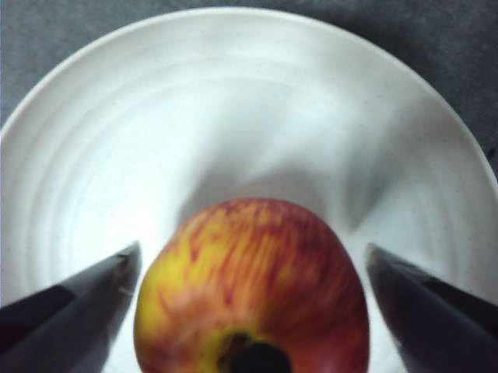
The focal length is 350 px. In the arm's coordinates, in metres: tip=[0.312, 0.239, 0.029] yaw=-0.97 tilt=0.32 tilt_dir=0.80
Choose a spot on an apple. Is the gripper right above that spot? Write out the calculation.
Apple: at (253, 287)
Going straight down, the gripper lands at: (254, 253)
Gap right in the picture ~ 0.003 m
Gap up in the picture ~ 0.006 m (as if seen from straight overhead; perspective puts the point's pixel below the landing spot)
Picture right, in the arm's axes = (cos(yaw), sin(yaw)) = (cos(-0.97), sin(-0.97)) = (0.565, -0.825)
Picture up, in the arm's axes = (-sin(yaw), cos(yaw)) = (0.825, 0.565)
Move = gap right * picture right + gap up * picture up = 0.003 * (0.565, -0.825) + 0.006 * (0.825, 0.565) = (0.007, 0.001) m
Target = tip + move = (0.312, 0.239) + (0.007, 0.001) = (0.319, 0.240) m
Length of the move = sqrt(0.007**2 + 0.001**2) = 0.007 m
Lined up (within 0.02 m)? 0.007 < 0.02, so yes
